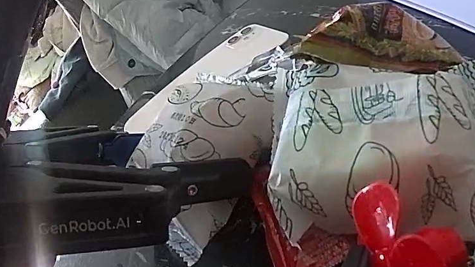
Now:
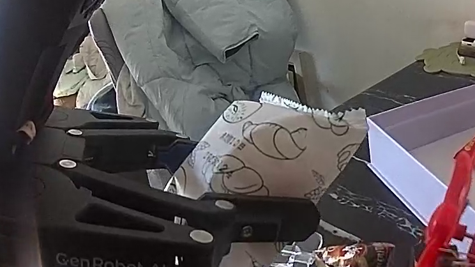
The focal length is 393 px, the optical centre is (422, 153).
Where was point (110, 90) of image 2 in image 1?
[77, 40]
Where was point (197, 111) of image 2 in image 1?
[165, 24]
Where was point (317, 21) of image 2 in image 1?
out of view
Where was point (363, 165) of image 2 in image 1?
out of view
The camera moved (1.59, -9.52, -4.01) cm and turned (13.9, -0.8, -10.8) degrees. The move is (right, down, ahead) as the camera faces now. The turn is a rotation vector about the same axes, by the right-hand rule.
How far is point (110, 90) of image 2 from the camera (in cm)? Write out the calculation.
Same point in image 1: (77, 40)
Lens distortion: too large to triangulate
Depth ≈ 77.4 cm
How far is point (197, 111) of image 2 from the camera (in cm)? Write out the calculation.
Same point in image 1: (165, 24)
Lens distortion: too large to triangulate
Depth ≈ 71.2 cm
